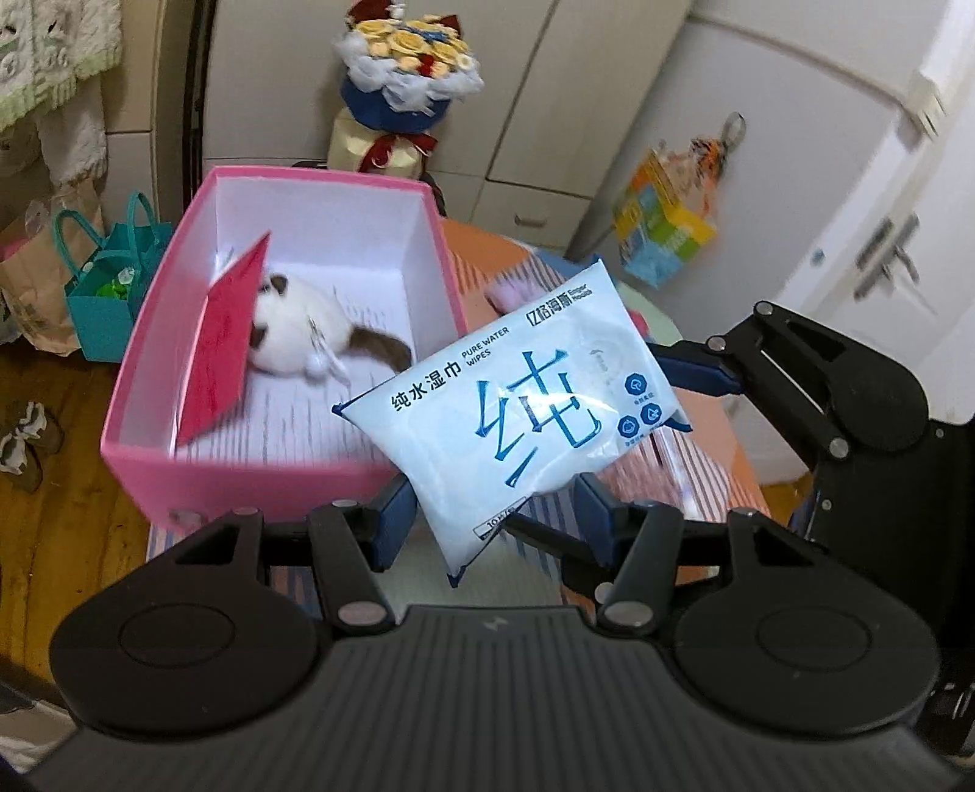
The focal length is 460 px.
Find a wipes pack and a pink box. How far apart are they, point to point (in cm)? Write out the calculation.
Wipes pack: at (518, 415), depth ~ 16.4 cm
Pink box: at (141, 451), depth ~ 15.8 cm
Offset in the image plane ~ 16.9 cm
Depth offset = 16.4 - 15.8 = 0.6 cm
Distance = sqrt(offset in the image plane**2 + depth offset**2) = sqrt(16.9**2 + 0.6**2) = 16.9 cm
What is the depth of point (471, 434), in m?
0.16
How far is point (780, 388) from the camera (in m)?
0.14
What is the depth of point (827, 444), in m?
0.12
